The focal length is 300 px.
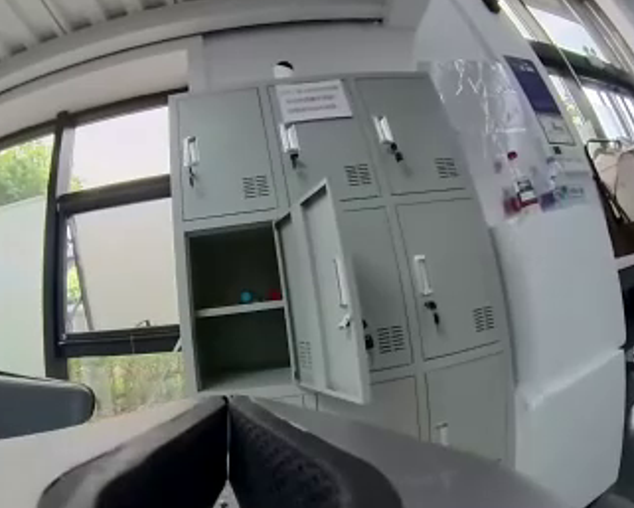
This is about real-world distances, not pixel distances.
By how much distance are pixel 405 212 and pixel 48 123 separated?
224.0cm

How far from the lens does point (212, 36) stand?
142.6cm

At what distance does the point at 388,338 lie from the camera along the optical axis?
0.77m

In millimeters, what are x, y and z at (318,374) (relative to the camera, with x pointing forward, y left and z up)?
(616, -12, -253)

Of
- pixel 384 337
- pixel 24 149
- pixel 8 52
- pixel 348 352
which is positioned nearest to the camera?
pixel 348 352

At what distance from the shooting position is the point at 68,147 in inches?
54.62

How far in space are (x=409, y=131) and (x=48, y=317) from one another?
1.85 metres

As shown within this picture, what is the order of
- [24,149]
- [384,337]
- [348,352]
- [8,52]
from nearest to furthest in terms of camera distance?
[348,352]
[384,337]
[8,52]
[24,149]

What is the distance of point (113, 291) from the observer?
138.0cm

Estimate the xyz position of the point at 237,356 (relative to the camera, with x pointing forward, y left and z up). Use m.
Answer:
(1.062, 0.283, -0.391)

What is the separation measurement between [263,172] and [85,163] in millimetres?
1472

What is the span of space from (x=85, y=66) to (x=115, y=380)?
6.130ft

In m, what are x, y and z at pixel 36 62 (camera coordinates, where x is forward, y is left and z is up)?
(1.046, 1.556, 1.175)

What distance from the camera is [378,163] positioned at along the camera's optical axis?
34.27 inches

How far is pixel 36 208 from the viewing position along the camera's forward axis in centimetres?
131.4

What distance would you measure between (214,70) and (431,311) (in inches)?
59.93

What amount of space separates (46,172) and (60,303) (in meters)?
0.92

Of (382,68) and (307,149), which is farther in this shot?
(382,68)

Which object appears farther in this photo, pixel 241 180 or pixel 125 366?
pixel 125 366

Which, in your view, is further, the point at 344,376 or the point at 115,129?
the point at 115,129

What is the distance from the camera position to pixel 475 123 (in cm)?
99.3

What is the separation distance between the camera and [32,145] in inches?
54.17

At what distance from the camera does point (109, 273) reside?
138.9cm
